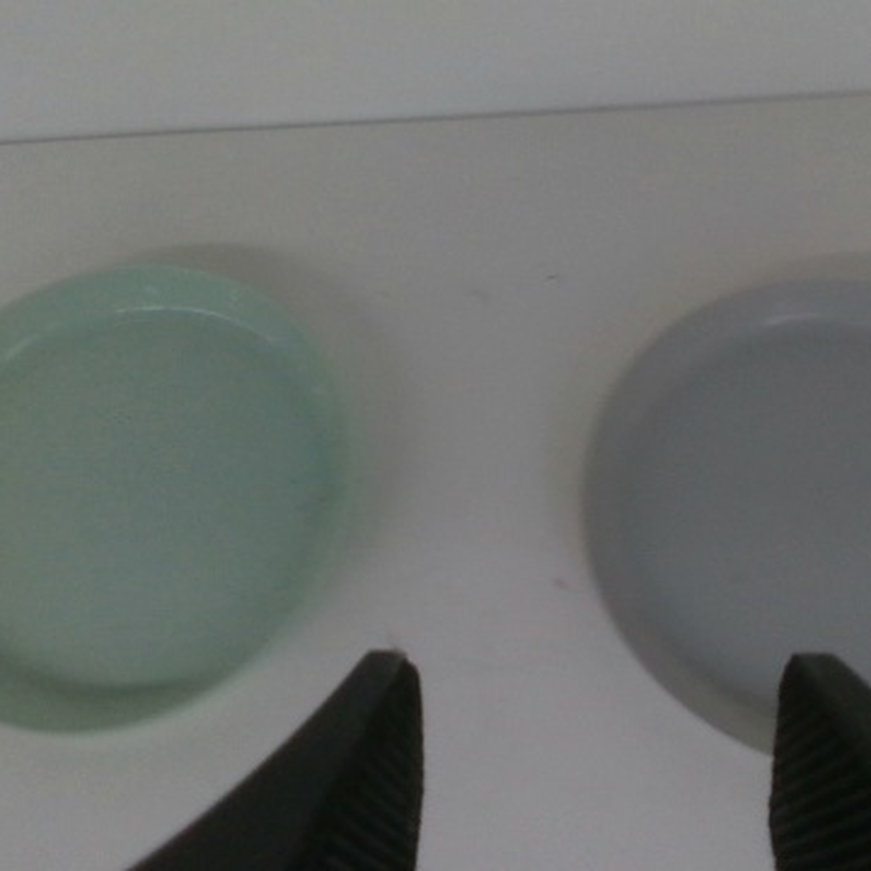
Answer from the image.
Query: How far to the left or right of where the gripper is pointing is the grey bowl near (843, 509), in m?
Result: right 0.107 metres
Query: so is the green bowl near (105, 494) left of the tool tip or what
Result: yes
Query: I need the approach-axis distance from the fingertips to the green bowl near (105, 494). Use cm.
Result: 29.6 centimetres
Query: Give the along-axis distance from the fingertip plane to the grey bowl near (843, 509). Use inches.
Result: 11.0 inches
